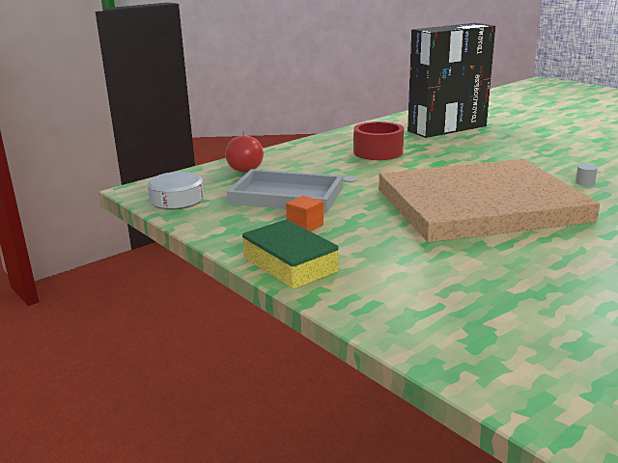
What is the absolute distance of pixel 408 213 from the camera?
0.923 metres

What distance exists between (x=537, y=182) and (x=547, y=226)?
0.108 meters

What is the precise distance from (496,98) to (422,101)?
0.399 metres

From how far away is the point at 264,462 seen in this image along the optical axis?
5.365 feet

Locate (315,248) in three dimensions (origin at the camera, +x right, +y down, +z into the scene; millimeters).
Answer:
(7, 20, 777)

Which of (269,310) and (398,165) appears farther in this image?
(398,165)

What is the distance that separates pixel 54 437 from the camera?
5.697 feet

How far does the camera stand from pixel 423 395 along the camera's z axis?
1.950 feet

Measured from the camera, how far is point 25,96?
7.572 ft

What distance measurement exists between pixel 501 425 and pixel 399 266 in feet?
0.963

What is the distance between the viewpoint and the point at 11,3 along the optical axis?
2187 mm

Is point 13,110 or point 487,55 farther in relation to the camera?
point 13,110

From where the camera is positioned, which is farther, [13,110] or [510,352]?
[13,110]

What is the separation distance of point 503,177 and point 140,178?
6.474 ft

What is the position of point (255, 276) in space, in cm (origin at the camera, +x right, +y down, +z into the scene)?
(-6.5, 5.5, 79.1)

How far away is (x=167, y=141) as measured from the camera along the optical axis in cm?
273.2

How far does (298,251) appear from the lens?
771 mm

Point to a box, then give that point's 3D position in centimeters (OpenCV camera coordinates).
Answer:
(485, 200), at (25.0, -4.5, 92.2)

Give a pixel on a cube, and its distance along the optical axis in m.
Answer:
(305,212), 0.889 m
